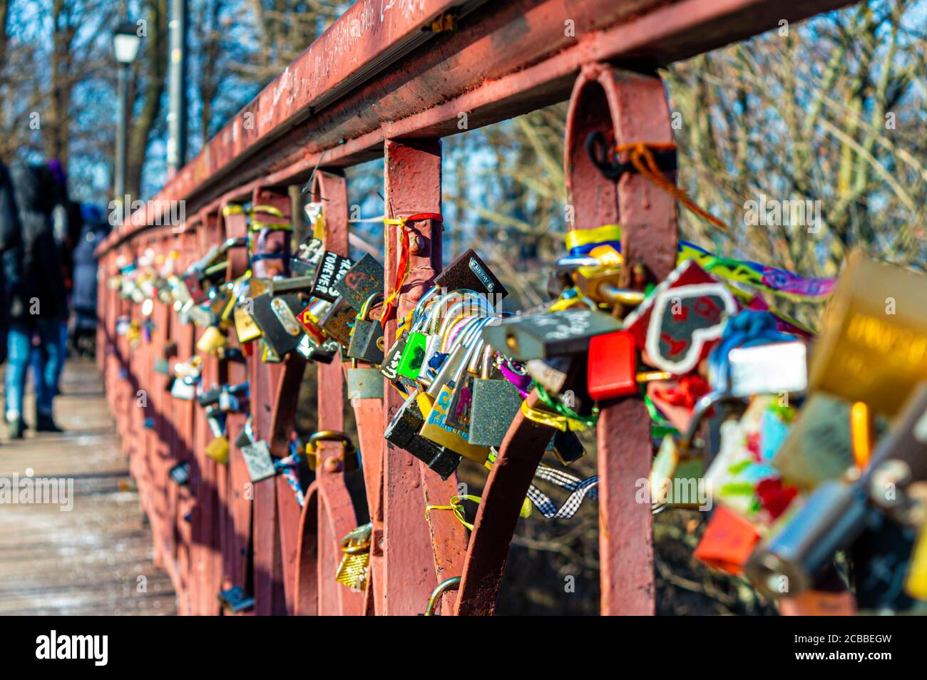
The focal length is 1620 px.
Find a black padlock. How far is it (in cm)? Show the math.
Location: (418, 442)
Edges: (395, 413), (451, 475)
Apparent size = sqrt((451 - 395)^2 + (475 - 413)^2) = 84 px
Actual size ≈ 7.1 cm
Distance = focal length * actual size / apparent size = 1620 * 7.1 / 84 = 136.9 cm
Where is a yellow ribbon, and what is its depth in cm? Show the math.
Location: (475, 500)
Edges: (425, 507), (530, 507)
Apparent size = 530 - 425 = 105 px
Actual size ≈ 9.5 cm
Distance = focal length * actual size / apparent size = 1620 * 9.5 / 105 = 146.6 cm
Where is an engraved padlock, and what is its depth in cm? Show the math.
Location: (492, 405)
Edges: (490, 349), (490, 445)
Apparent size = 445 - 349 = 96 px
Actual size ≈ 7.5 cm
Distance = focal length * actual size / apparent size = 1620 * 7.5 / 96 = 126.6 cm
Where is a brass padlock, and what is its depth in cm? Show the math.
Location: (367, 334)
Edges: (365, 361), (370, 296)
Apparent size = sqrt((370 - 365)^2 + (361 - 296)^2) = 65 px
Actual size ≈ 6.4 cm
Distance = focal length * actual size / apparent size = 1620 * 6.4 / 65 = 159.5 cm
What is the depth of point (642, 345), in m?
1.026
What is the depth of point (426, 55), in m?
1.372
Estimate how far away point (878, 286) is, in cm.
87.6
